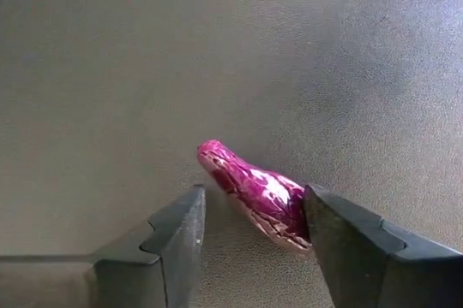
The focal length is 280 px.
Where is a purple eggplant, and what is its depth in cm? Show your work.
Position in the image: (266, 193)
Edge pixels: (243, 212), (276, 173)
Span in pixels = sqrt((276 - 243)^2 + (212 - 173)^2) = 51 px
Physical span: about 2.0 cm
Distance from the camera = focal length * physical span / span in pixels = 280 * 2.0 / 51 = 11.0 cm
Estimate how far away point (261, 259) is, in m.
0.11
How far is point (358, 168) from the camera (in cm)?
11.4
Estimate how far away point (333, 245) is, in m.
0.08
